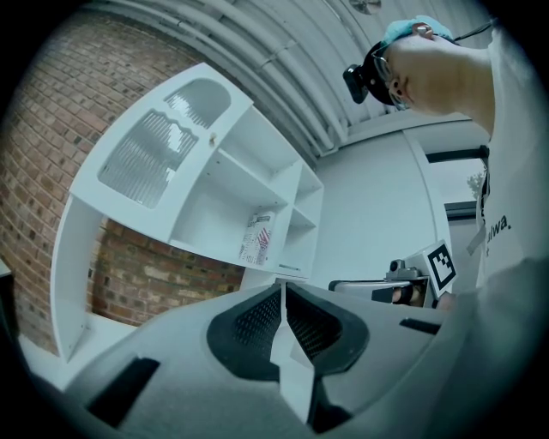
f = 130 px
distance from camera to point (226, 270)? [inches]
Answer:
approx. 25.9 in
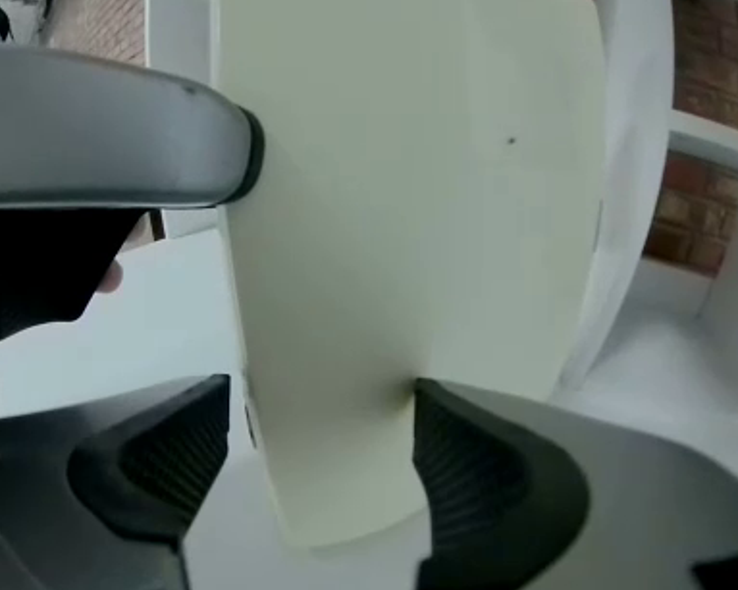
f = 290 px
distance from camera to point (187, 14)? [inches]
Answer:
approx. 12.8 in
